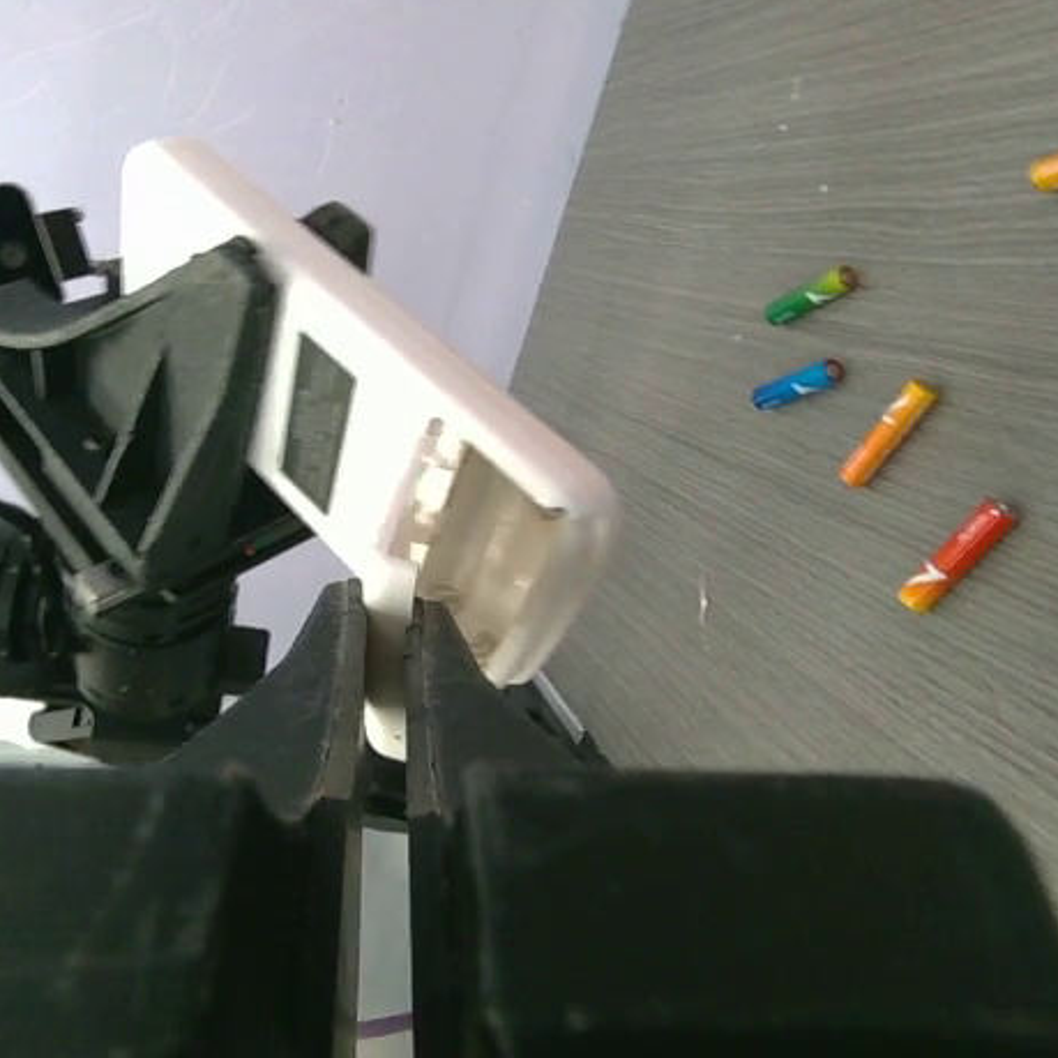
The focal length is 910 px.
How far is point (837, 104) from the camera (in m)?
0.38
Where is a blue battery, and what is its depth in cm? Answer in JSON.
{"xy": [821, 376], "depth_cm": 34.5}
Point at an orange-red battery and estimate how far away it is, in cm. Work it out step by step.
Position in the image: (990, 522)
Endpoints: (910, 607), (1007, 505)
Span in the image = √((1007 - 910)² + (607 - 505)²) = 141 px
True span ≈ 4.2 cm
Distance = focal length × true span / span in the image = 910 × 4.2 / 141 = 27.1 cm
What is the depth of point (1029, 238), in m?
0.28
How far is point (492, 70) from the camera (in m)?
0.67
